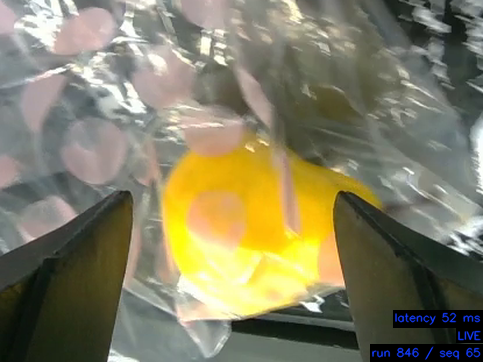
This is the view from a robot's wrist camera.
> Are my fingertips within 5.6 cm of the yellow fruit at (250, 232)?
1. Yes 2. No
1
